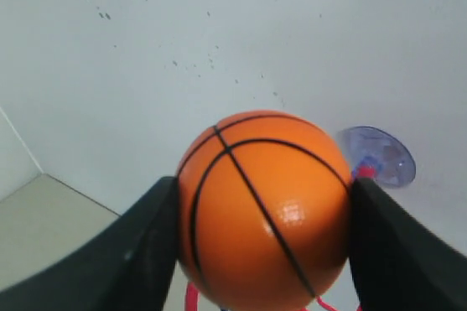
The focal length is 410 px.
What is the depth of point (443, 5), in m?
0.158
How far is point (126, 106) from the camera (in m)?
0.393
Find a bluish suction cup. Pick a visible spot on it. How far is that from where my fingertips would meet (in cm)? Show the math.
Where the fingertips would meet: at (265, 207), depth: about 12.0 cm
Bluish suction cup: at (367, 147), depth: about 22.0 cm
Ahead = object depth - fingertip depth = 22.0 - 12.0 = 10.0 cm
Right of the fingertips: about 5.4 cm
Down from the fingertips: about -0.5 cm
Straight-line distance = sqrt(ahead^2 + right^2 + down^2) = sqrt(10.0^2 + 5.4^2 + (-0.5)^2) = 11.4 cm
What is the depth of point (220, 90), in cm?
28.2
